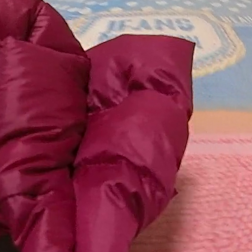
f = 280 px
sensor-to-spot at (244, 189) distance (millimetres): 201
range to the spot at (81, 39) (millimetres): 457
dist the spot at (13, 241) to the spot at (36, 209) (millimetres): 16
camera range to the spot at (55, 249) (millimetres): 70
depth to the spot at (36, 209) (millimetres): 80
the spot at (46, 33) depth from viewpoint (millimetres): 134
depth reading for the spot at (174, 46) (millimetres): 143
camera-to-spot at (13, 241) distance (millimetres): 81
